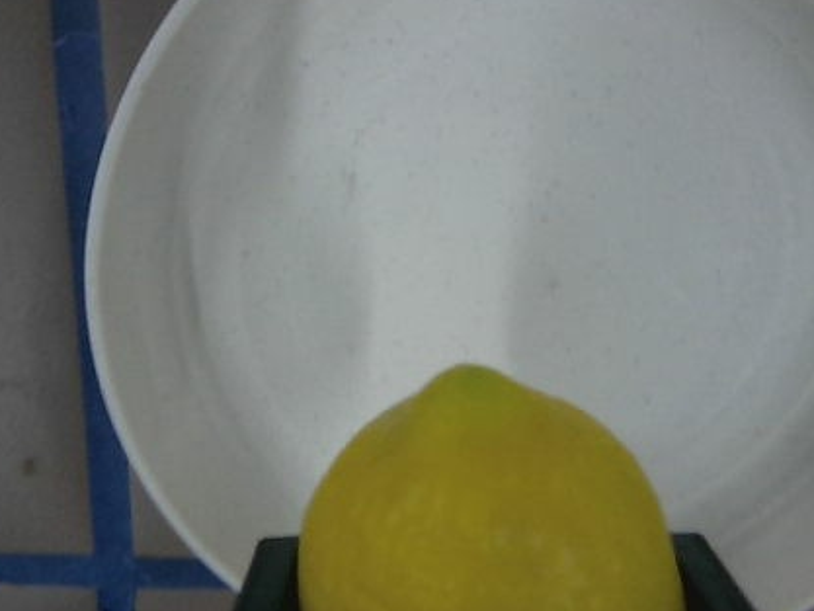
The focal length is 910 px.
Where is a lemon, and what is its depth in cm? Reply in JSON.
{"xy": [488, 567], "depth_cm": 11.8}
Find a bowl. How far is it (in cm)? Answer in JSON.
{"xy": [606, 96], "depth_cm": 19.8}
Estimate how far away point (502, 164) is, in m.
0.201
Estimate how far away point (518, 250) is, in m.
0.208
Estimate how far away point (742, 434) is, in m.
0.223
